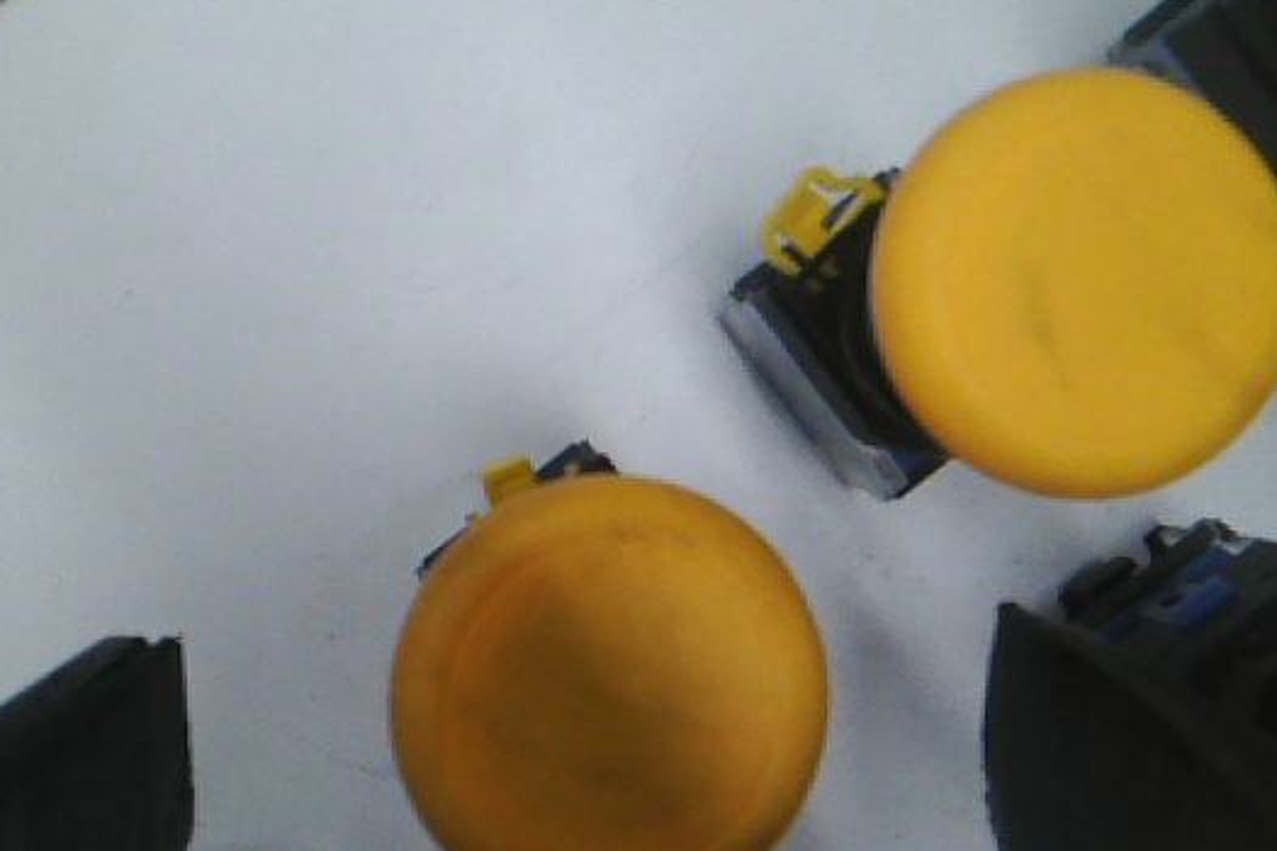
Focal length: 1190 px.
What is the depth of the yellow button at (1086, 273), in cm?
10.6
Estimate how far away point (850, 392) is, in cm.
14.5
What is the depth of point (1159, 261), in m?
0.10
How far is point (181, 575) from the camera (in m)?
0.17
